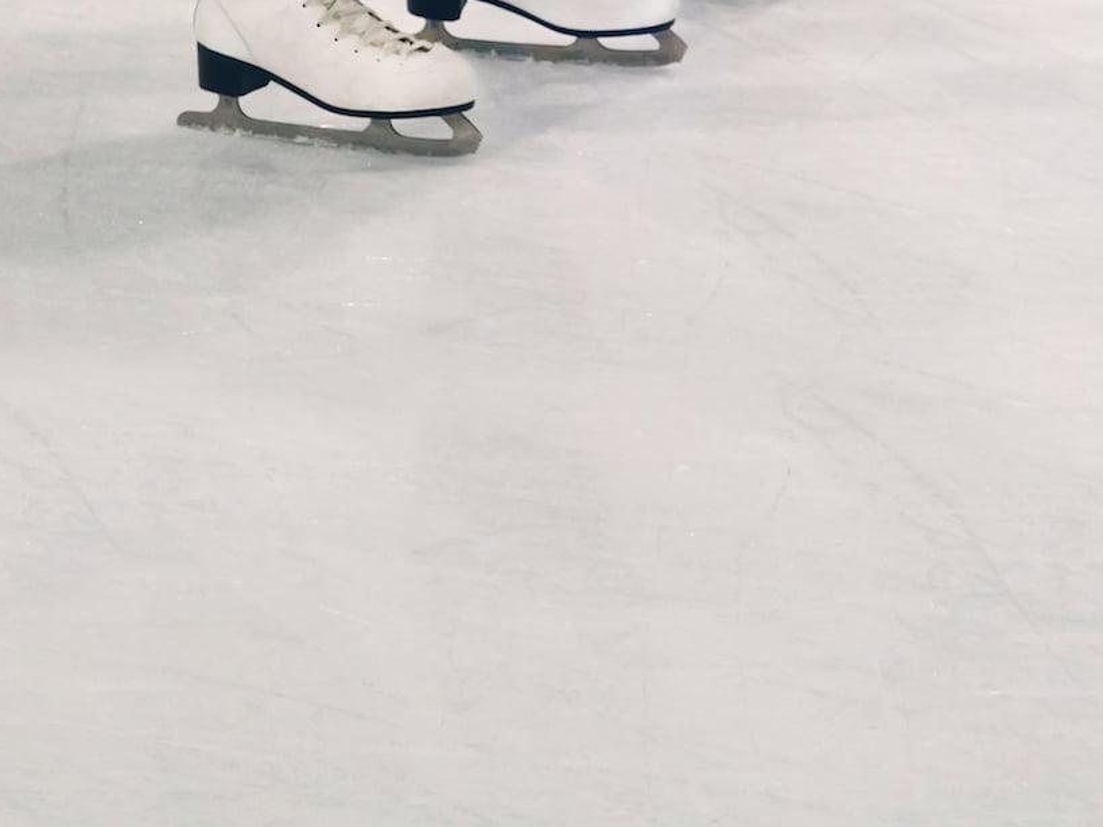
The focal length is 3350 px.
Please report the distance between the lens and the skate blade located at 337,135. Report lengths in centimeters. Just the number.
308.2

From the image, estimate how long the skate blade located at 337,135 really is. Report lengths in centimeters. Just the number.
27.6

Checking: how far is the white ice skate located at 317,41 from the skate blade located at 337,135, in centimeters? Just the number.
9.4

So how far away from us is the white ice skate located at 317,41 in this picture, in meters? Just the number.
3.047

